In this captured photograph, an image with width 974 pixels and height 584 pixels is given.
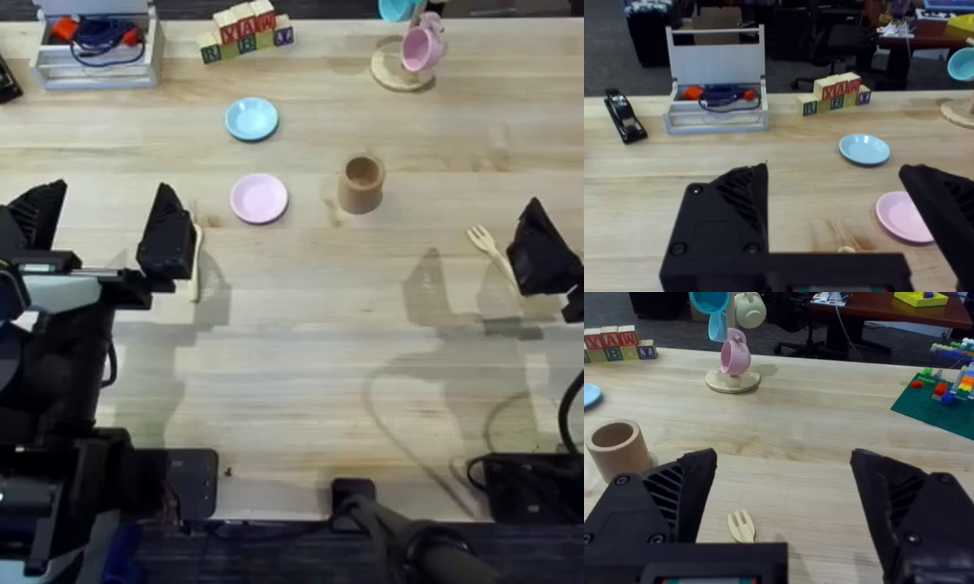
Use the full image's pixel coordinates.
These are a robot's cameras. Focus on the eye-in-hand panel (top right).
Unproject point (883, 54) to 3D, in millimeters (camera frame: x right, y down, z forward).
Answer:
(1122, -985, 3248)

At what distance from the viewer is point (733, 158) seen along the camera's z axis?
18.61 inches

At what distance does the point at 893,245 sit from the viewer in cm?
34.4

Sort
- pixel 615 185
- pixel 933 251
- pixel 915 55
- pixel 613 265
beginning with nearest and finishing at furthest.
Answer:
pixel 613 265, pixel 933 251, pixel 615 185, pixel 915 55

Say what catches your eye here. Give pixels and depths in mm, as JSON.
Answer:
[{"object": "pink plate", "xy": [900, 216], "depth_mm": 376}]

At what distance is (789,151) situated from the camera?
491 millimetres

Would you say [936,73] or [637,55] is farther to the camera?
[637,55]

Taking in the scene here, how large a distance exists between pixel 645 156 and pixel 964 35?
57.28 inches

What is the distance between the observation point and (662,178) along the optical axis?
431 millimetres

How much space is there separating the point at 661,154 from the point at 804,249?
0.933 ft

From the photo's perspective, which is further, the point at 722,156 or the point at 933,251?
the point at 722,156

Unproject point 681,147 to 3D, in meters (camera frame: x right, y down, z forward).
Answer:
(-0.164, 0.003, 0.494)

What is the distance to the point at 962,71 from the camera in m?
0.555

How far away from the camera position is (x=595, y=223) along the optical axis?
0.363 meters

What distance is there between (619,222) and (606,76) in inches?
120.78

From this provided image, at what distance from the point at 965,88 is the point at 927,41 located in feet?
5.215

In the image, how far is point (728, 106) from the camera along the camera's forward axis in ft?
1.742

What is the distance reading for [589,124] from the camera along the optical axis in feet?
1.816
